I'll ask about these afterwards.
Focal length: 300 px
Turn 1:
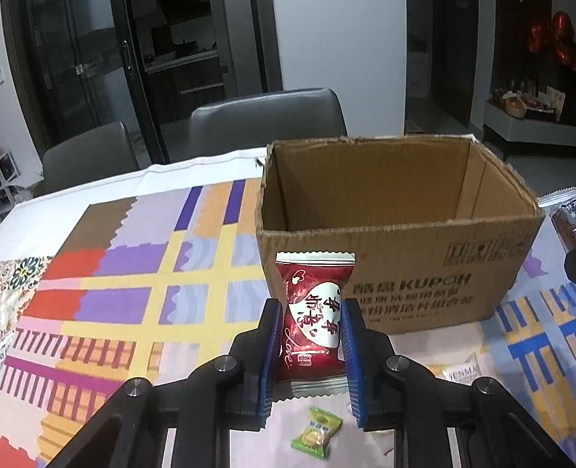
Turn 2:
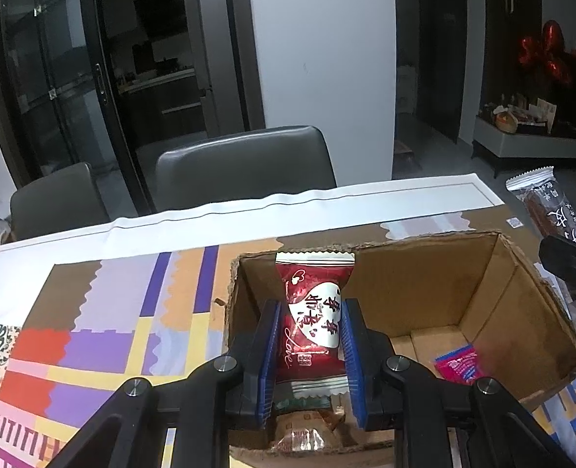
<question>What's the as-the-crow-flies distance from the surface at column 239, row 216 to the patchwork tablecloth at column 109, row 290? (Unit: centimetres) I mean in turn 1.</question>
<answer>23.7 cm</answer>
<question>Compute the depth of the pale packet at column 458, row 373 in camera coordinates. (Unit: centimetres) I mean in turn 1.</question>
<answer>23.8 cm</answer>
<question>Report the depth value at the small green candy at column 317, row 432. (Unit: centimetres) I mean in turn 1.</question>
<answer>21.2 cm</answer>
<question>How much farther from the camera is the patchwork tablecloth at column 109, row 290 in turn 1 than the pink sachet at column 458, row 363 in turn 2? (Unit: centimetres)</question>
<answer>13.6 cm</answer>
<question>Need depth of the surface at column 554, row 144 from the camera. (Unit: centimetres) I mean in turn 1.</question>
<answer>176.8 cm</answer>
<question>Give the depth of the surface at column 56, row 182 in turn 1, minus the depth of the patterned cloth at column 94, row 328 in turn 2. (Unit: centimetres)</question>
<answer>37.8 cm</answer>
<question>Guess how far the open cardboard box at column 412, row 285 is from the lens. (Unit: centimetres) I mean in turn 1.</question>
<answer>22.5 cm</answer>
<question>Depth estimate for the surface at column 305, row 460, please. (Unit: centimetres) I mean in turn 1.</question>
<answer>20.4 cm</answer>
